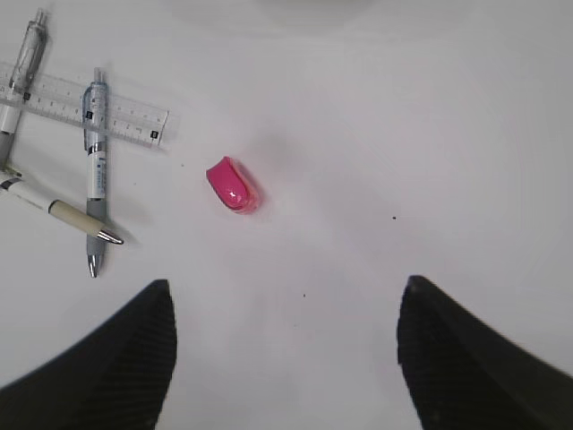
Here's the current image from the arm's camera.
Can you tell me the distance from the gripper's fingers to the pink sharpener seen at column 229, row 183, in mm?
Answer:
About 161 millimetres.
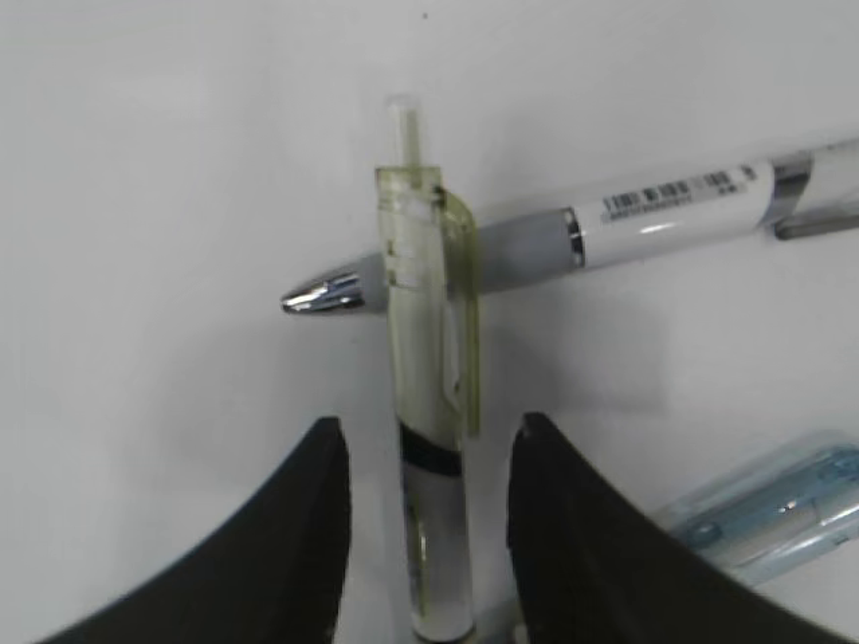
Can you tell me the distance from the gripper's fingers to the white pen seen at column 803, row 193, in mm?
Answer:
About 77 millimetres.
